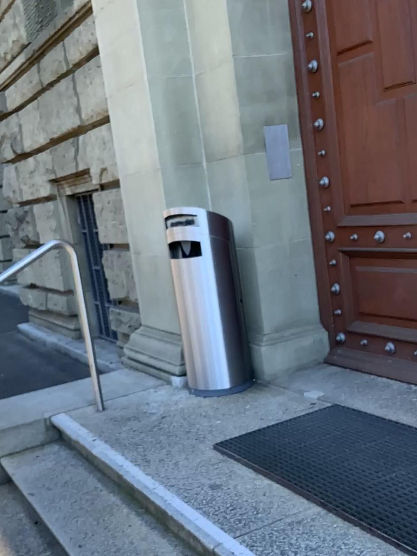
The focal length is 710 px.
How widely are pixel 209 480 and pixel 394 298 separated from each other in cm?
149

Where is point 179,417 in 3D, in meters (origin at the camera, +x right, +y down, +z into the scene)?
(-0.15, 0.72, 3.62)

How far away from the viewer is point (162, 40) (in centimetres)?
414

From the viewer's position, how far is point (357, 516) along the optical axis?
7.40ft

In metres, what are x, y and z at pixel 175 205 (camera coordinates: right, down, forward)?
(-0.19, -0.43, 4.29)

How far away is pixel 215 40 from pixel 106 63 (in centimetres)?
85

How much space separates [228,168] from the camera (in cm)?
418

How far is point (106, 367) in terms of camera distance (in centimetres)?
473

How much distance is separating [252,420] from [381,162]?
1434 millimetres

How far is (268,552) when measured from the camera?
2.17 m

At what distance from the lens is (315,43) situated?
391 centimetres

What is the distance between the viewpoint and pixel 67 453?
3.73 m

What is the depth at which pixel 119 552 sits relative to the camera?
2.60 meters

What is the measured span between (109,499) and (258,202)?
6.02 feet

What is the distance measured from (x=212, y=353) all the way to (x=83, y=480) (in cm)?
97

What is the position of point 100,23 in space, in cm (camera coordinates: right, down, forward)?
(-68, -160, 458)

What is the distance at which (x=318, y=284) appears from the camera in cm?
413

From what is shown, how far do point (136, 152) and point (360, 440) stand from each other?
2231 millimetres
